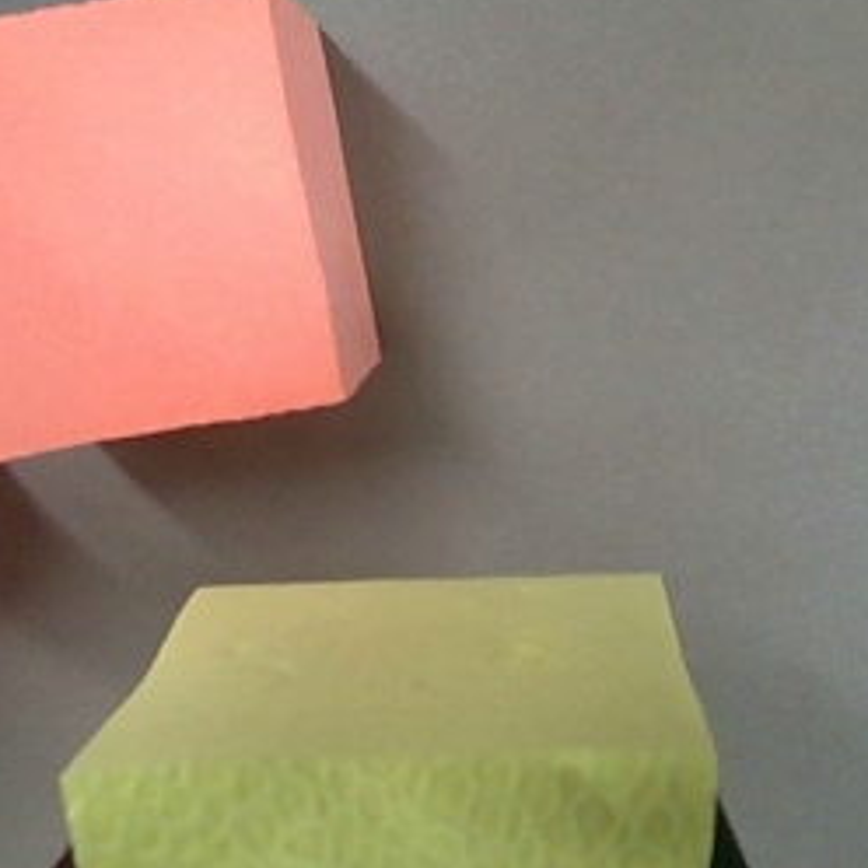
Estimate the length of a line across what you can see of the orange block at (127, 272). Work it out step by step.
True span ≈ 6.1 cm
Edge pixels: (78, 4), (156, 431)
Span in pixels = √((156 - 78)² + (431 - 4)²) = 434 px
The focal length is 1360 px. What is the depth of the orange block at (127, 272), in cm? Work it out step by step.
Depth = focal length × true span / span in pixels = 1360 × 6.1 / 434 = 19.1 cm
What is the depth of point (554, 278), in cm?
25.1
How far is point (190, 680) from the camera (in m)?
0.143
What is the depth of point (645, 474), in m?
0.254
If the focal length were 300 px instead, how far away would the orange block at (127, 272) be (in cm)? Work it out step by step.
Depth = focal length × true span / span in pixels = 300 × 6.1 / 434 = 4.2 cm
